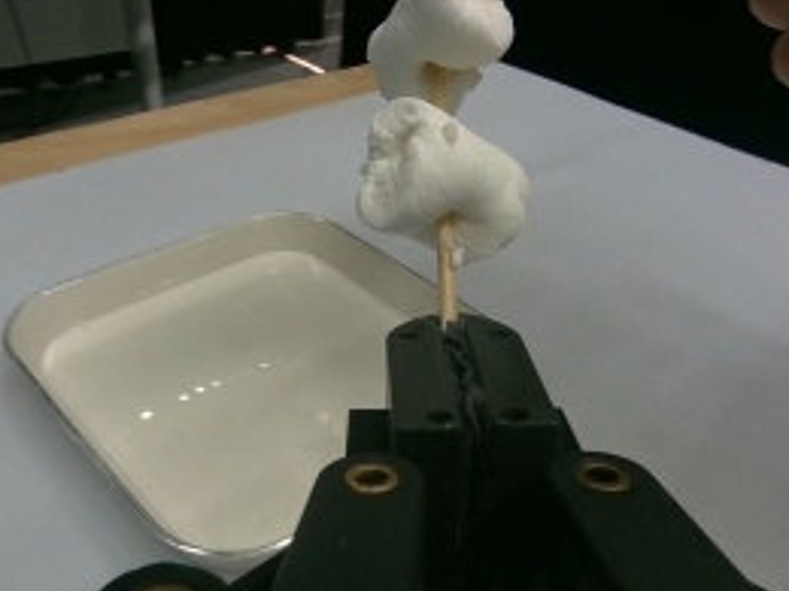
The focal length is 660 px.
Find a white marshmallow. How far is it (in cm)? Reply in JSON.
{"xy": [450, 25], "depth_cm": 14.2}
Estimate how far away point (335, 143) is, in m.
0.427
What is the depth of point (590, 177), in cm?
42.6
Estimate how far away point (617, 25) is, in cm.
84.3
